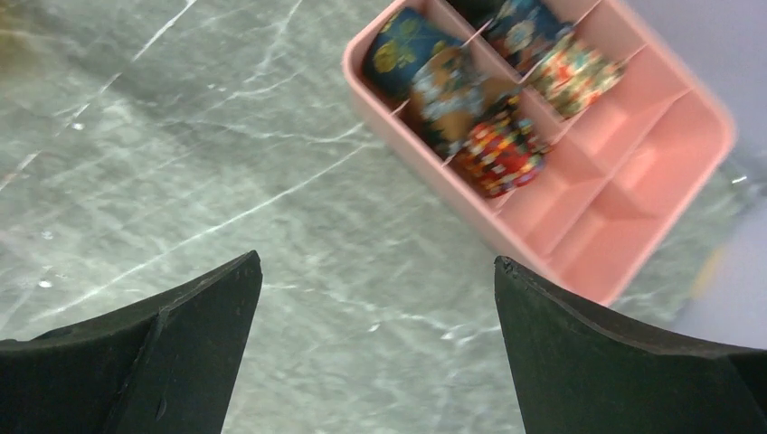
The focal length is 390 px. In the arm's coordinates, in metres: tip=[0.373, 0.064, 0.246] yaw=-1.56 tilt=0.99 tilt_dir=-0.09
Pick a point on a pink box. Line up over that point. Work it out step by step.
Pink box: at (584, 203)
Spot straight below the gripper: (348, 262)
Gap right in the image ≈ 0.210 m
Gap up in the image ≈ 0.053 m
Image right, in the arm's axes = (cos(yaw), sin(yaw)) = (cos(-1.56), sin(-1.56)) = (0.011, -1.000)
Image up, in the arm's axes = (-sin(yaw), cos(yaw)) = (1.000, 0.011)
Move = gap right · image right + gap up · image up = 0.210 · (0.011, -1.000) + 0.053 · (1.000, 0.011) = (0.055, -0.209) m
Target = tip + move = (0.373, 0.064) + (0.055, -0.209) = (0.428, -0.145) m
Length of the move = √(0.055² + (-0.209)²) = 0.216 m
Lined up before moving (within 0.02 m)? 0.216 ≥ 0.02, so no
